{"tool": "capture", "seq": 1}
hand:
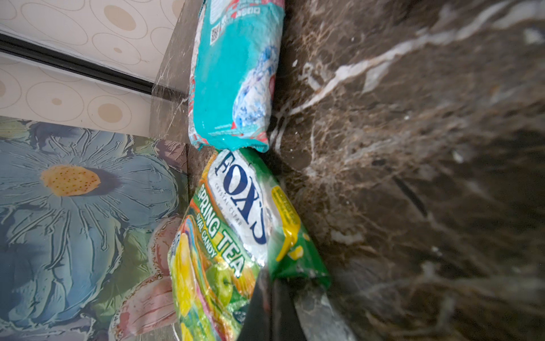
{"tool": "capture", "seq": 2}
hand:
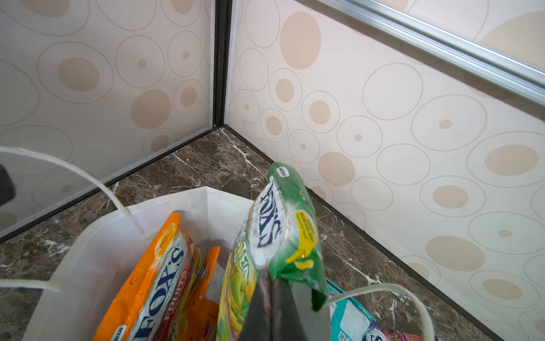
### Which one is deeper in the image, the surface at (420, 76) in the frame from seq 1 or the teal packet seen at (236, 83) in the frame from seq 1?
teal packet seen at (236, 83) in the frame from seq 1

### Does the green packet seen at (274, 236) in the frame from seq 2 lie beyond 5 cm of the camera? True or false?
True.

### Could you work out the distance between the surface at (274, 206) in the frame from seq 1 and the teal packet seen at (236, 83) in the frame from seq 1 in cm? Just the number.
6.6

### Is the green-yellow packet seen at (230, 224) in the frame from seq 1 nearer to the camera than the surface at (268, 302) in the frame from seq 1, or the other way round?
surface at (268, 302) in the frame from seq 1

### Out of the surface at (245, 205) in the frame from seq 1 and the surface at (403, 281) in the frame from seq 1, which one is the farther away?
surface at (245, 205) in the frame from seq 1

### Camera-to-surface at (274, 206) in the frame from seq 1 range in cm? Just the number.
9.9

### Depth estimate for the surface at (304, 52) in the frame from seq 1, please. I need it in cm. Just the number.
11.6

